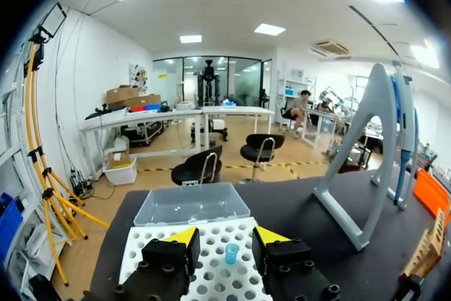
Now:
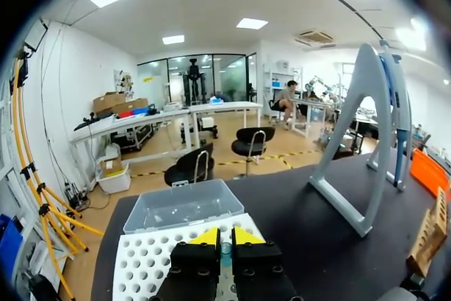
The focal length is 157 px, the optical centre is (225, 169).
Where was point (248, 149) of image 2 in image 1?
[256, 154]
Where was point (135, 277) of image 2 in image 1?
hidden
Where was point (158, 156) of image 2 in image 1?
[166, 153]
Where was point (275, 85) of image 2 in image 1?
[288, 93]
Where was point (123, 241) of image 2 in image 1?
[133, 233]
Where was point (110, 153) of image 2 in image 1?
[119, 145]
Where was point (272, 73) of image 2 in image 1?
[286, 80]
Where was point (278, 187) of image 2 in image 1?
[283, 195]
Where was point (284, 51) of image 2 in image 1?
[300, 60]
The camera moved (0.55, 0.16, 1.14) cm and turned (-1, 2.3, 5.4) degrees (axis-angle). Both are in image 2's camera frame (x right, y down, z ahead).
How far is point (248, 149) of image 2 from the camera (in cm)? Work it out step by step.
Same point in image 1: (256, 154)
Lens distortion: small
With the camera's turn undone = (256, 154) rotated by (1, -2.3, -5.4) degrees = (248, 149)
Disparity in x = 248 − 248 = 0 px, too small to triangulate
Depth ≈ 123.0 cm
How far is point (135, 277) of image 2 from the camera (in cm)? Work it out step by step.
Same point in image 1: hidden, so can't triangulate
Depth ≈ 8.1 cm
